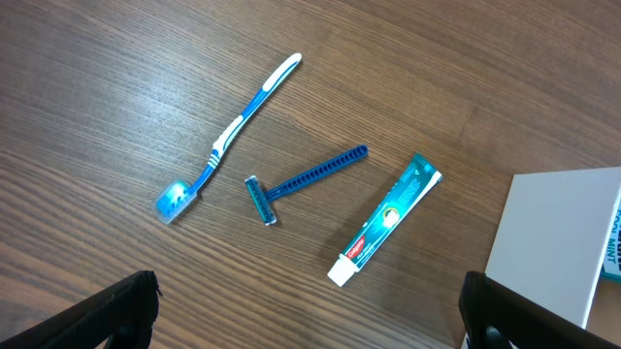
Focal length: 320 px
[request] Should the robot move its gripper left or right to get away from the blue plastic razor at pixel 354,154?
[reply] Left.
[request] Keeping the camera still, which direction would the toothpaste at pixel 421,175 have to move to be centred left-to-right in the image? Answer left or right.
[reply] Left.
